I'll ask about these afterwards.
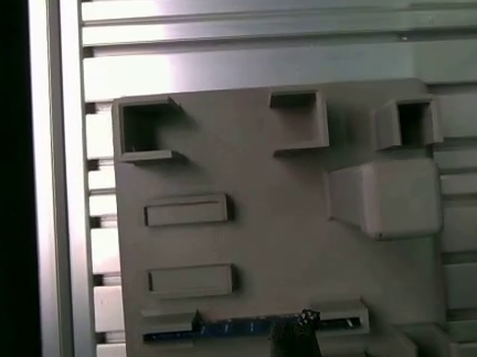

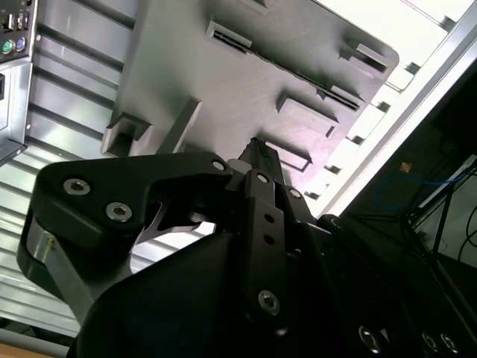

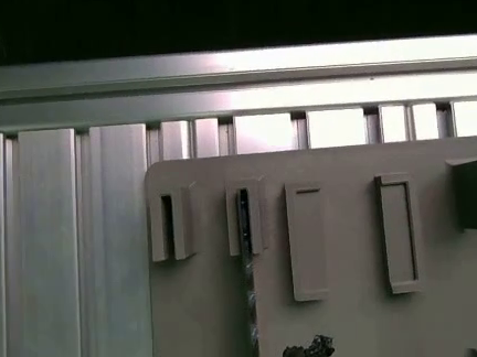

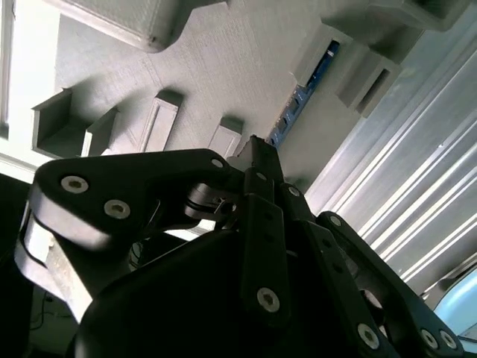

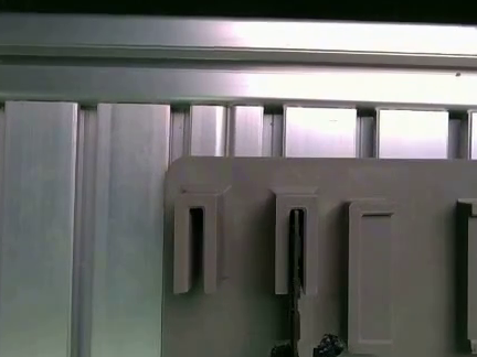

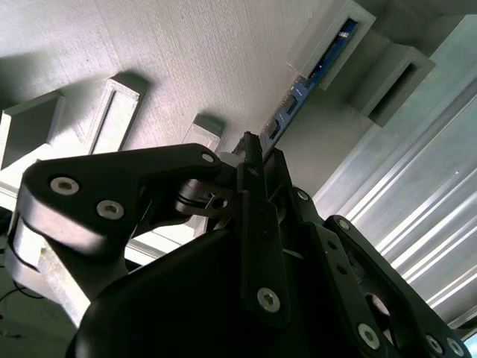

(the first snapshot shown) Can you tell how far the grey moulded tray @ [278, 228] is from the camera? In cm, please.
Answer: about 29.4cm
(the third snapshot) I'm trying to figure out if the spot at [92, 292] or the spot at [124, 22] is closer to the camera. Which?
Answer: the spot at [92, 292]
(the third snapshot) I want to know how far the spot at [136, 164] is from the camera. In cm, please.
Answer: about 23.7cm
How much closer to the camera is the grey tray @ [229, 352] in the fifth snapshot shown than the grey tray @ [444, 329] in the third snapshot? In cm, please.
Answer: 3.6cm
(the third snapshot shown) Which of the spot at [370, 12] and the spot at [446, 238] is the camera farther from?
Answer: the spot at [370, 12]
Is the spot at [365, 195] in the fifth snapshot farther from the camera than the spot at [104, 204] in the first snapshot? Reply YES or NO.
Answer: NO
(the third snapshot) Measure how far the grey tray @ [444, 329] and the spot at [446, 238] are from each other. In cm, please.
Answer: about 4.6cm
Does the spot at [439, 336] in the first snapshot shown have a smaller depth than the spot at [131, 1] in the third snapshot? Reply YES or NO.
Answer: YES
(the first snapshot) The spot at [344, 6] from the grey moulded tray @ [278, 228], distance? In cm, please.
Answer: about 16.3cm
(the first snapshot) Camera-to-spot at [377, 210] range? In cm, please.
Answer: about 15.7cm
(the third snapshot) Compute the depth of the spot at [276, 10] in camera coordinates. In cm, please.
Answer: about 93.1cm
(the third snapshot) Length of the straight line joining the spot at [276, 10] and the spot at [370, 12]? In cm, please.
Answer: about 20.1cm
